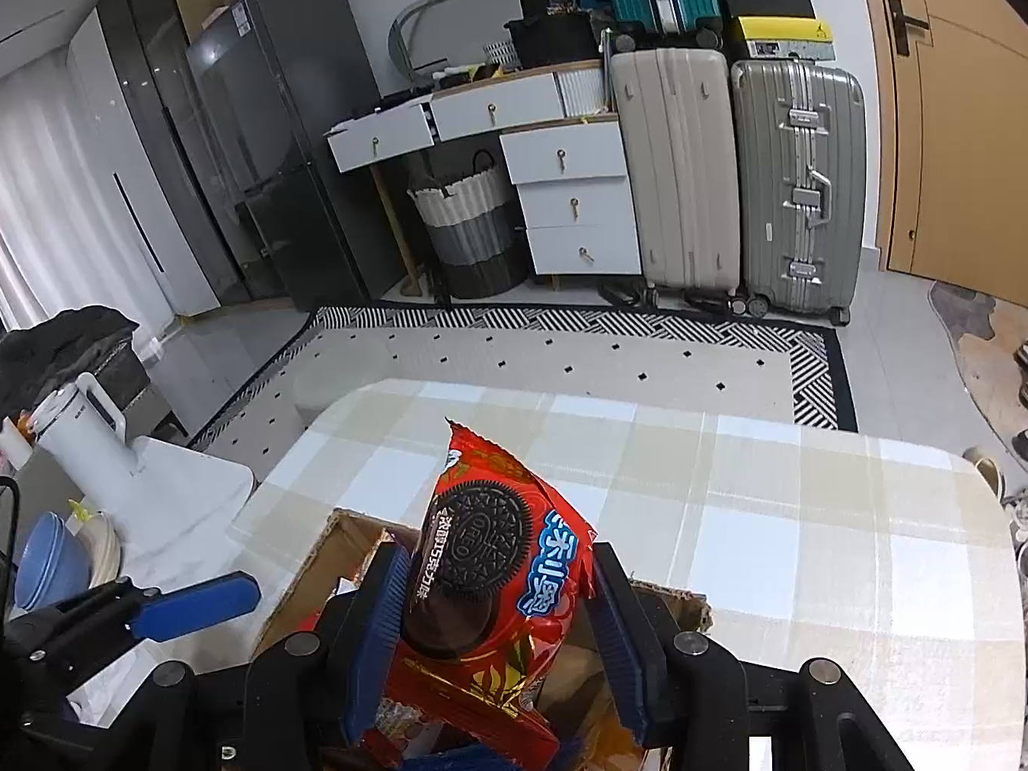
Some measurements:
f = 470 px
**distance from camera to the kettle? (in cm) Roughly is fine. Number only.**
74

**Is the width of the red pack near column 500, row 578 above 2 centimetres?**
Yes.

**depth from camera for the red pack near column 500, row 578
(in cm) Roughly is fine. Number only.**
11

